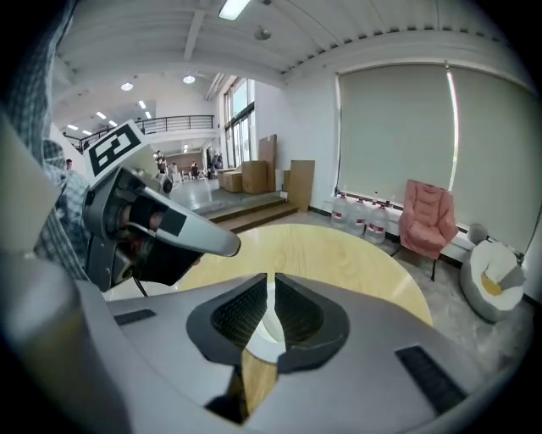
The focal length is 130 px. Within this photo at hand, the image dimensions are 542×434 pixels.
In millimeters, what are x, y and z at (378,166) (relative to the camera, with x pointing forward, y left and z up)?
(1468, -1528, 661)

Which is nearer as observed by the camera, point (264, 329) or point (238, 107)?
point (264, 329)

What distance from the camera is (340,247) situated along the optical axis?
0.369 m

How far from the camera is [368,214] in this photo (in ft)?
4.841

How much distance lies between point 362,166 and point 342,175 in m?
0.359

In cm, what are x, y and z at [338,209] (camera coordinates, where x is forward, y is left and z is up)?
(179.0, -100.1, 4.5)

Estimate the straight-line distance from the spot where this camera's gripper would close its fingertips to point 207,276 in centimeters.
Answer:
24.2

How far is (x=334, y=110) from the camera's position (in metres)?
1.614

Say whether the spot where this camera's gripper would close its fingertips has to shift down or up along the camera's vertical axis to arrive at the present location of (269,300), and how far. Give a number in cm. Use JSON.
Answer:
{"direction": "down", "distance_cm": 12.1}

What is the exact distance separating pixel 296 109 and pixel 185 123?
257.23 inches

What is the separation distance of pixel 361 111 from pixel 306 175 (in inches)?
56.47

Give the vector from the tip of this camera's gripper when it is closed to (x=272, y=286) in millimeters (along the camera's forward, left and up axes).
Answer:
(147, -9, -106)

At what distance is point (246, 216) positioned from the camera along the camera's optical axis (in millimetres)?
2173

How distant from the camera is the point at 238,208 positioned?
7.406 feet

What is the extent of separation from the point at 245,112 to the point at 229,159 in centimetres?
249.3

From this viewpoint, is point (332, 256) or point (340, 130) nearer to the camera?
point (332, 256)

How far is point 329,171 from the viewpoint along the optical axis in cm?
201.4

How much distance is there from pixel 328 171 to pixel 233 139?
4906mm

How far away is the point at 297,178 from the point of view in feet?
8.334

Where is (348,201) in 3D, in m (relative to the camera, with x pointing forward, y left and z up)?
(1.706, -1.126, 0.167)

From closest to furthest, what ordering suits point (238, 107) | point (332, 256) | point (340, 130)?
point (332, 256), point (340, 130), point (238, 107)

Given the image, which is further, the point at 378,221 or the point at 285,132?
the point at 285,132

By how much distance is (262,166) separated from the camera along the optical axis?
2.726 meters

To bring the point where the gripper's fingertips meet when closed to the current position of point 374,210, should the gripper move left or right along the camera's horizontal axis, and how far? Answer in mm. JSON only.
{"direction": "right", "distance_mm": 1351}

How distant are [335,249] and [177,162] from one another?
26.559 ft

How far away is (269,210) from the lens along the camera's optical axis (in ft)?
7.760

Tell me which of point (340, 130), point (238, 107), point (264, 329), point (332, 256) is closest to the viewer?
point (264, 329)
